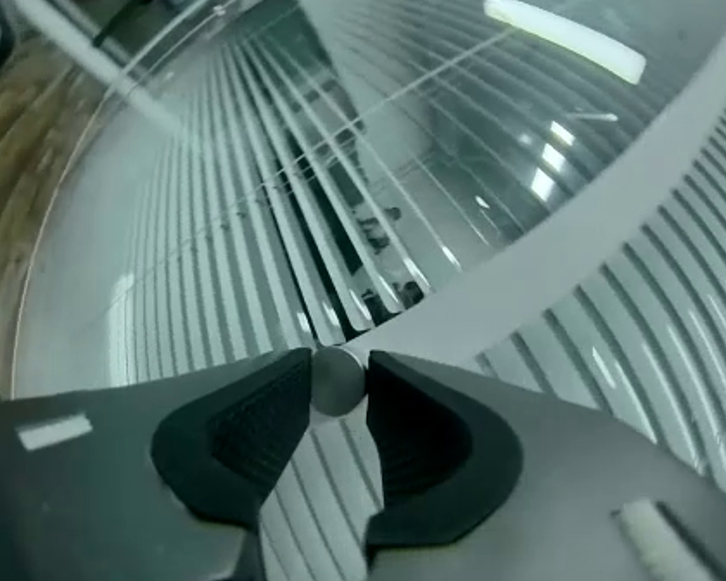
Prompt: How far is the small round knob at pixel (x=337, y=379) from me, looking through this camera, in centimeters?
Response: Around 13.1cm.

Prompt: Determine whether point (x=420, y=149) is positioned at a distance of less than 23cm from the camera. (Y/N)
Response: Y

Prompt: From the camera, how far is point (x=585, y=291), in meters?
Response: Its depth is about 0.122m.

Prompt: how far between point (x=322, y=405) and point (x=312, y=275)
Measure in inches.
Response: My estimate is 3.5in.

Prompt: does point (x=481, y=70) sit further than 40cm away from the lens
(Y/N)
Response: N

